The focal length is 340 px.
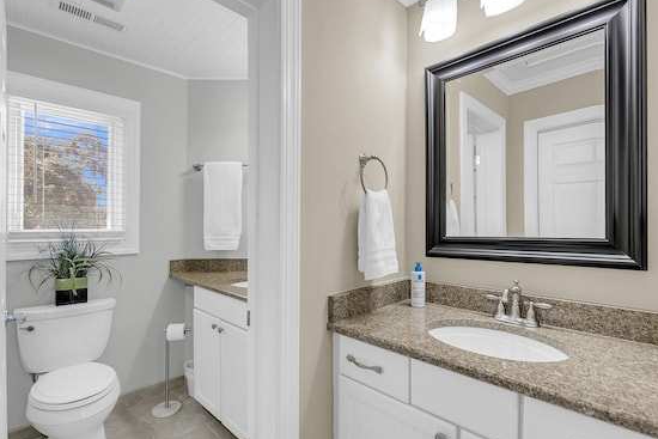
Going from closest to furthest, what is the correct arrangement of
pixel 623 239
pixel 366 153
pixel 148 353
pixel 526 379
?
1. pixel 526 379
2. pixel 623 239
3. pixel 366 153
4. pixel 148 353

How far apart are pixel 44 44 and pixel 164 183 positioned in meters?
1.05

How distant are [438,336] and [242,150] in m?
2.04

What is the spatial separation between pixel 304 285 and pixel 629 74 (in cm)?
131

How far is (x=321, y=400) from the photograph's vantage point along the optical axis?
1.28m

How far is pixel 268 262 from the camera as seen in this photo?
3.87 ft

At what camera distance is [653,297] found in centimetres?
109

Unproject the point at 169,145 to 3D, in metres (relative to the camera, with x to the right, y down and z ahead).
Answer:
(-1.21, -0.56, 2.53)

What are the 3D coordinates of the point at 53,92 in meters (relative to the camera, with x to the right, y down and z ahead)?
(-1.70, -0.78, 2.05)

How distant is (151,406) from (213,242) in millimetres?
1161

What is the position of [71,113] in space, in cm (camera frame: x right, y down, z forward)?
(-168, -69, 216)

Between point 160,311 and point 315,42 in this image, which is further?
point 160,311

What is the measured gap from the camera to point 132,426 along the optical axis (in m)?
2.02

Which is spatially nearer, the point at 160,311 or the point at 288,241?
the point at 288,241

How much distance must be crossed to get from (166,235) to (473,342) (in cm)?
217

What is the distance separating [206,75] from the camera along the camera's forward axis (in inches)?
103

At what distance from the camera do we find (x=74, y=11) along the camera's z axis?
5.97 feet

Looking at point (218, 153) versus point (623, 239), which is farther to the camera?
point (218, 153)

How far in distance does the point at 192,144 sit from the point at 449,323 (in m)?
2.26

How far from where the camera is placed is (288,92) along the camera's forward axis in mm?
1164

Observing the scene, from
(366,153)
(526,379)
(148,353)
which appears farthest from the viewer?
(148,353)

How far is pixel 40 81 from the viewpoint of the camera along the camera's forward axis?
200 cm

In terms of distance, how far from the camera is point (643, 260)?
1.10m
